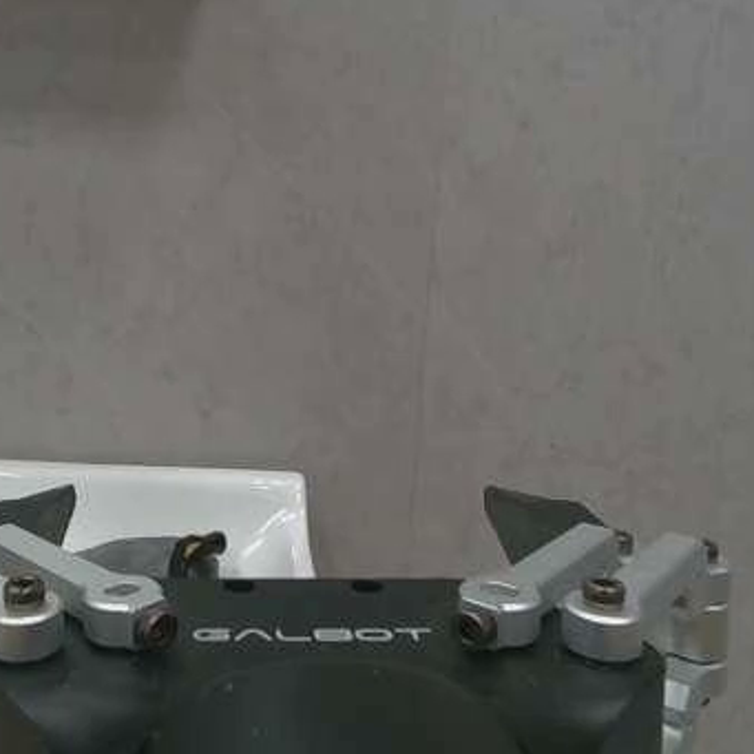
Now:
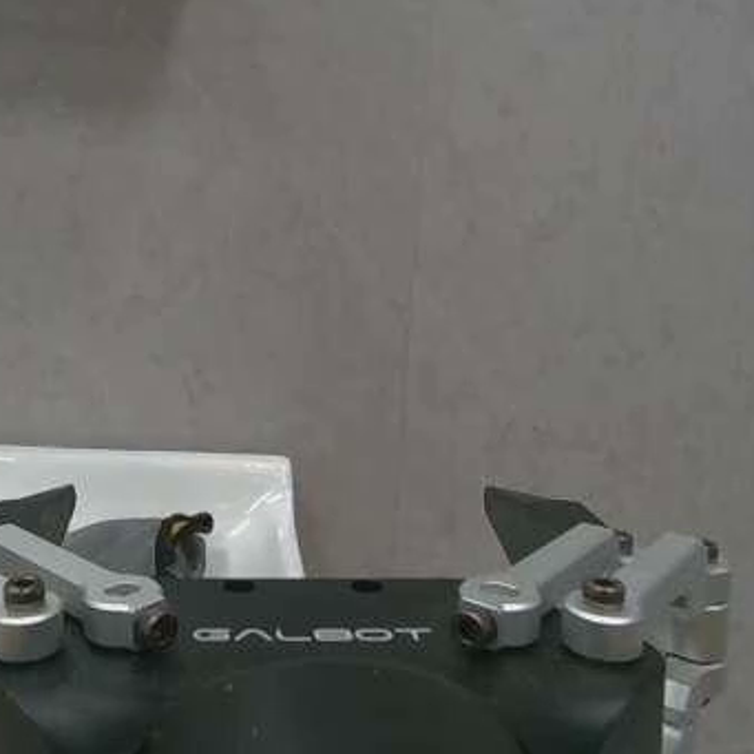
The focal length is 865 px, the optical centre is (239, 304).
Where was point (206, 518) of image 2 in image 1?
[220, 538]
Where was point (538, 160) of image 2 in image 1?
[557, 172]
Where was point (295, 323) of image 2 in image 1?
[309, 338]
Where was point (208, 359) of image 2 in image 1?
[221, 373]
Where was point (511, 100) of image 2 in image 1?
[530, 111]
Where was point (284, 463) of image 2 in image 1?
[298, 480]
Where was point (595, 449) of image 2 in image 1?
[614, 466]
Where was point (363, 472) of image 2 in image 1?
[378, 487]
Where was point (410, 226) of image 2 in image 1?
[426, 239]
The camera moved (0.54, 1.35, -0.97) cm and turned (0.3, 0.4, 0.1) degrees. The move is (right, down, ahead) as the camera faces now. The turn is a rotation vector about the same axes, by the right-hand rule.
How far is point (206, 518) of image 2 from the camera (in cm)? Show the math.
Same point in image 1: (220, 538)
Lens distortion: small
With the camera's turn undone = (220, 538) rotated by (-0.3, -0.4, -0.1) degrees = (214, 543)
Disparity in y = 543 - 518 = 25 px
Pixels from centre = 543 - 304 = 239 px
Depth = (focal length * move down - pixels from centre * move ahead) / disparity = (865 * 1.35 - 239 * (-0.97)) / 25 = (1167.75 - (-231.83)) / 25 = 1399.58 / 25 = 56.0 cm
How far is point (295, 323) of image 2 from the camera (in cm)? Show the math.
Same point in image 1: (309, 338)
Lens distortion: small
With the camera's turn undone = (309, 338) rotated by (-0.3, -0.4, -0.1) degrees = (303, 342)
Disparity in y = 342 - 323 = 19 px
Pixels from centre = 342 - 304 = 38 px
Depth = (focal length * move down - pixels from centre * move ahead) / disparity = (865 * 1.35 - 38 * (-0.97)) / 19 = (1167.75 - (-36.86)) / 19 = 1204.61 / 19 = 63.4 cm
